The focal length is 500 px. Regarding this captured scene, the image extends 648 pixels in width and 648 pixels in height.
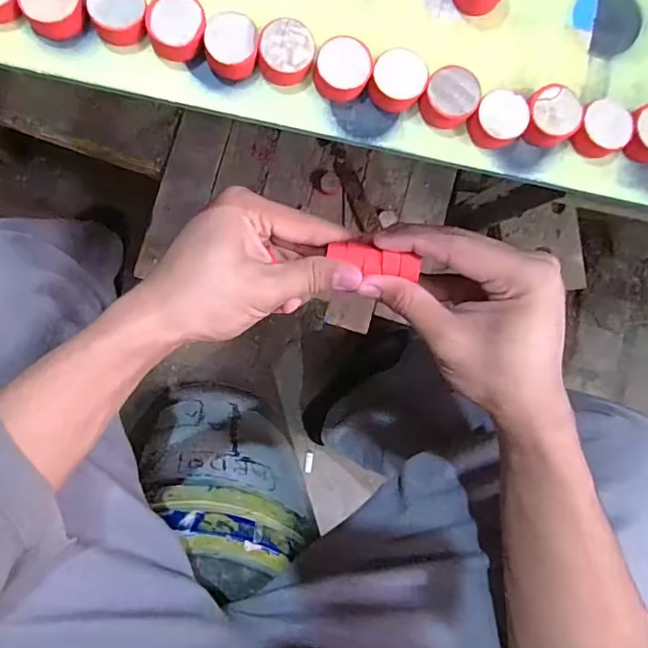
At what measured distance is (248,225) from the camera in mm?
260

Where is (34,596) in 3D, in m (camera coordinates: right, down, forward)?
(-0.173, 0.162, 0.291)

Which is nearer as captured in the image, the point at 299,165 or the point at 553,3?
the point at 553,3

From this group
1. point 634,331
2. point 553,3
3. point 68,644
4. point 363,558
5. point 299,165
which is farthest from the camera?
point 634,331

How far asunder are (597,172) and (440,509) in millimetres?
284

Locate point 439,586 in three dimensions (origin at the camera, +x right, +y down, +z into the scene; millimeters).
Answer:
(79, 183, 368)

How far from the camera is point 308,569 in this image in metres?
0.407

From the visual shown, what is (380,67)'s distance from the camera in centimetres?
19.3

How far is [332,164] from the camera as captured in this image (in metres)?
0.535

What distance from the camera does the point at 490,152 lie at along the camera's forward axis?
211 mm

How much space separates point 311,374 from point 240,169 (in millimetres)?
415

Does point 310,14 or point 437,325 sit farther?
point 437,325

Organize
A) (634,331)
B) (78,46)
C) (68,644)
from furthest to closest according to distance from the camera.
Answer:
(634,331) → (68,644) → (78,46)

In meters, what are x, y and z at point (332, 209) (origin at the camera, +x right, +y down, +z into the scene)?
(0.008, -0.125, 0.535)

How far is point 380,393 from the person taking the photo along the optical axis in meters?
0.697

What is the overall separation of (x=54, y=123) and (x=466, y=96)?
444mm

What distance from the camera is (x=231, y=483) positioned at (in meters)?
0.487

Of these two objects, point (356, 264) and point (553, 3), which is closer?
point (553, 3)

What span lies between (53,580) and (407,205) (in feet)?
1.534

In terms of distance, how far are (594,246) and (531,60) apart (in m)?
0.818

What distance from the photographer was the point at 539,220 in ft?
1.846

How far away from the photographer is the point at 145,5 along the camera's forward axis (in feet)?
0.583

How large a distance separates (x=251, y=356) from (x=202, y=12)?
26.31 inches
